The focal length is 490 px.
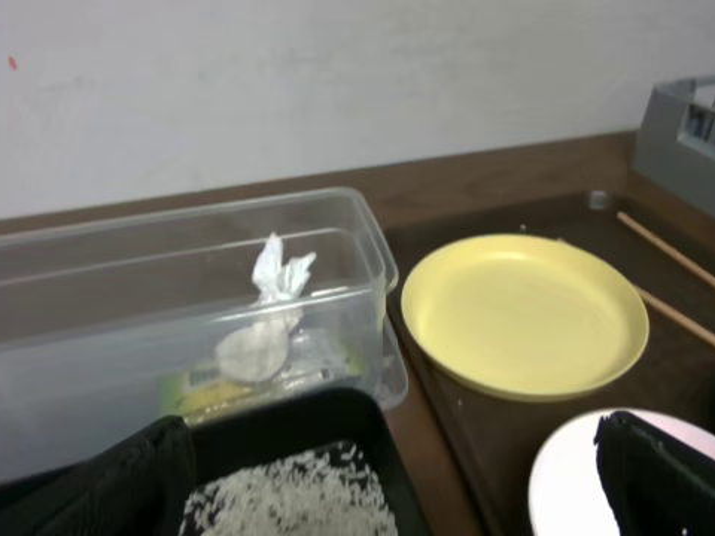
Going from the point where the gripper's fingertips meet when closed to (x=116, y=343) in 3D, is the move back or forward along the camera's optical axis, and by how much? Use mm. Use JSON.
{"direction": "forward", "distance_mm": 156}

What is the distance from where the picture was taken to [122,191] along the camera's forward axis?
59.4 cm

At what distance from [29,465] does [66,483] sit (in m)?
0.29

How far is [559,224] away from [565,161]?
16.7cm

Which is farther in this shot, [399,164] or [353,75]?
[399,164]

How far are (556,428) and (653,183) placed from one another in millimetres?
391

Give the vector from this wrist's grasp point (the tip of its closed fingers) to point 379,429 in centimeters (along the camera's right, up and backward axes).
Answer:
(0.6, -5.7, -17.8)

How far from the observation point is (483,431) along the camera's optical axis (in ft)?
0.98

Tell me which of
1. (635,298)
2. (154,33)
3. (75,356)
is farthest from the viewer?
(154,33)

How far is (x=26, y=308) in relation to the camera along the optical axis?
1.215 feet

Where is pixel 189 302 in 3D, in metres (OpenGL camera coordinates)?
(-0.134, -0.028, -0.401)

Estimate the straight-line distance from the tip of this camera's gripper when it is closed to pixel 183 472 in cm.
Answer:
4.2

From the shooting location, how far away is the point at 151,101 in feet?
1.79

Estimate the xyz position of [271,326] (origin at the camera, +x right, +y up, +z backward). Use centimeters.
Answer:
(-4.6, -3.2, -26.9)

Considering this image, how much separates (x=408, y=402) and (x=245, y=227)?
6.83 inches

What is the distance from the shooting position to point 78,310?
1.258 ft

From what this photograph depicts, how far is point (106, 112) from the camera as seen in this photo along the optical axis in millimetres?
543

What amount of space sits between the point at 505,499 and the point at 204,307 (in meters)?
0.27

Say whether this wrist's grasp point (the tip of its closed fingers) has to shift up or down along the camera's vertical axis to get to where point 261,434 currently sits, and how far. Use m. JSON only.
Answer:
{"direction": "down", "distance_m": 0.062}

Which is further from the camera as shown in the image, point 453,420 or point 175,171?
point 175,171

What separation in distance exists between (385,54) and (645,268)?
1.203 ft

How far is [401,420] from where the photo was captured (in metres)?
0.31

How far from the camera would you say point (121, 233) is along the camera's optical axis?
349mm

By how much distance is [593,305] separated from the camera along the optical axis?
378 mm

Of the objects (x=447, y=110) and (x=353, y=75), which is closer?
(x=353, y=75)

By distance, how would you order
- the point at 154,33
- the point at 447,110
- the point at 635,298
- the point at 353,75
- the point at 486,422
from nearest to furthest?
the point at 486,422
the point at 635,298
the point at 154,33
the point at 353,75
the point at 447,110

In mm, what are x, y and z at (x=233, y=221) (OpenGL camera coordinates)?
(-90, 34, -361)
